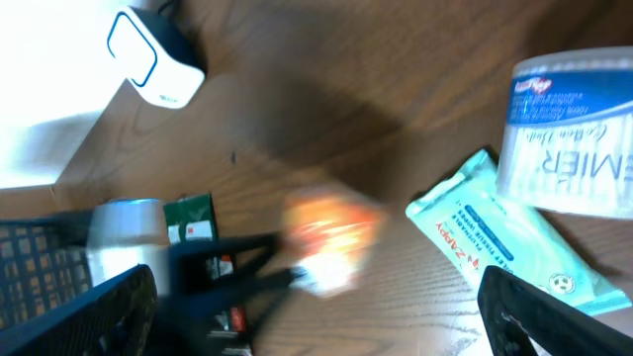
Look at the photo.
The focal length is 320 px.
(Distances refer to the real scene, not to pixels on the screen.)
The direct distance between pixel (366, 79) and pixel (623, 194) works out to 21 centimeters.
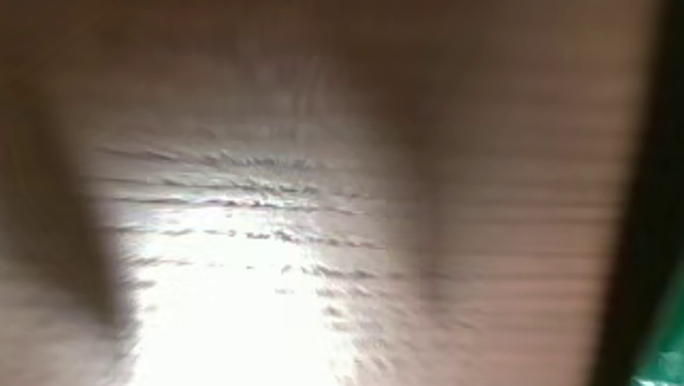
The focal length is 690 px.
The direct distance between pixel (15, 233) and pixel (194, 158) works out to 3 centimeters.
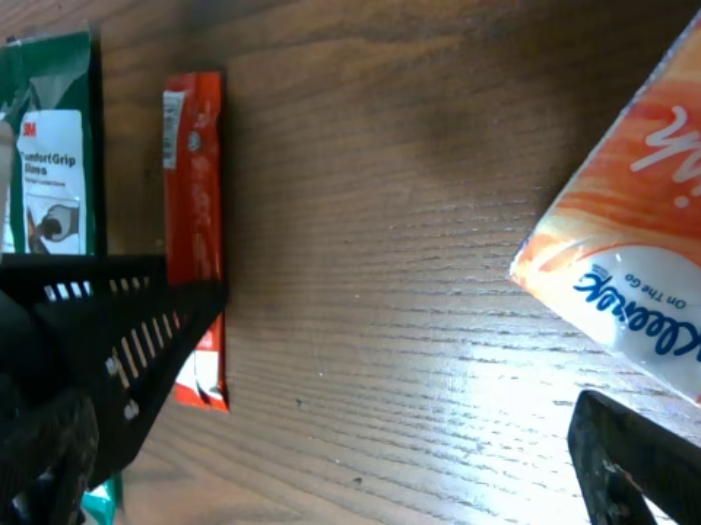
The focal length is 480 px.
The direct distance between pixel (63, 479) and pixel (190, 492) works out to 20 centimeters.
